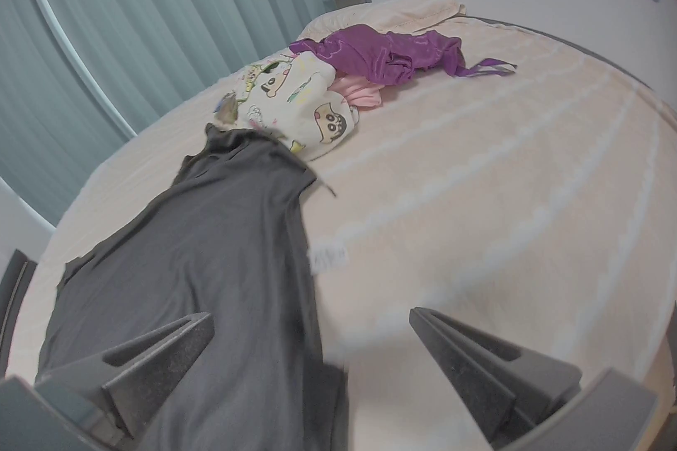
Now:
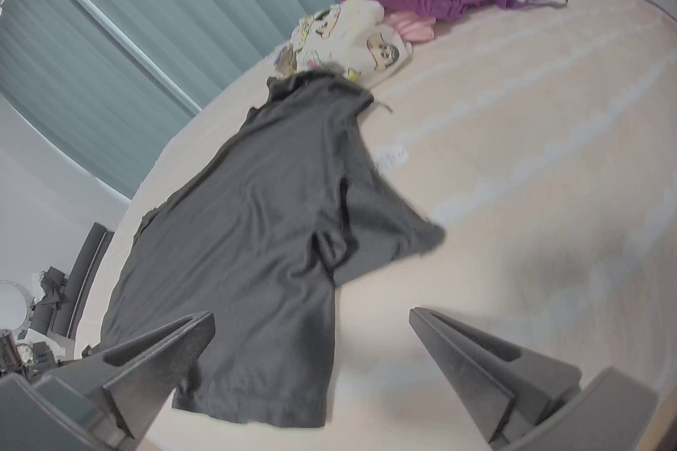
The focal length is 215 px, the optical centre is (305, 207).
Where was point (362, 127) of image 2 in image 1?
[303, 209]
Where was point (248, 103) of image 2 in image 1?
[184, 148]
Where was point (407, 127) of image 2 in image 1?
[350, 218]
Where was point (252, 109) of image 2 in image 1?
[187, 158]
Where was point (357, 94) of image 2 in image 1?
[299, 170]
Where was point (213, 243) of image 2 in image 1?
[146, 325]
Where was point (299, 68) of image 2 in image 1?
[240, 123]
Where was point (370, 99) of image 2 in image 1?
[313, 179]
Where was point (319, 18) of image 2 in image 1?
[266, 71]
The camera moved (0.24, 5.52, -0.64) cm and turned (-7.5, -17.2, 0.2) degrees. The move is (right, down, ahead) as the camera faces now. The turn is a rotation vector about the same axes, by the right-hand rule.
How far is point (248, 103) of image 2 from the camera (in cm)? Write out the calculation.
Match in image 1: (184, 148)
Lens distortion: too large to triangulate
Estimated depth ≈ 53.4 cm
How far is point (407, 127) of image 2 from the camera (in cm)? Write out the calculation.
Match in image 1: (350, 218)
Lens distortion: too large to triangulate
Estimated depth ≈ 16.8 cm
